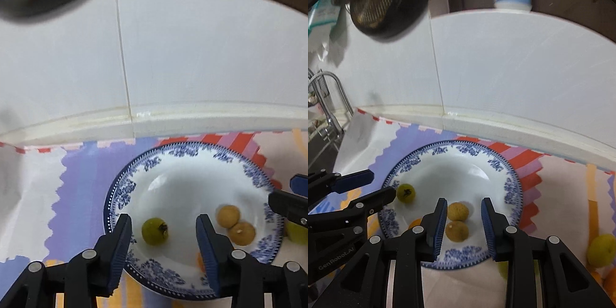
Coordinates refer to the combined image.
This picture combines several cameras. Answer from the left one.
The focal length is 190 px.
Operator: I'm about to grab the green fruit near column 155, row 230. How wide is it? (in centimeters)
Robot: 3
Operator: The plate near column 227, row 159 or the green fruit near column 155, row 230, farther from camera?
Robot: plate
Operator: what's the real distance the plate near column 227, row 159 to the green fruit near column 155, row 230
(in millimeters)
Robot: 154
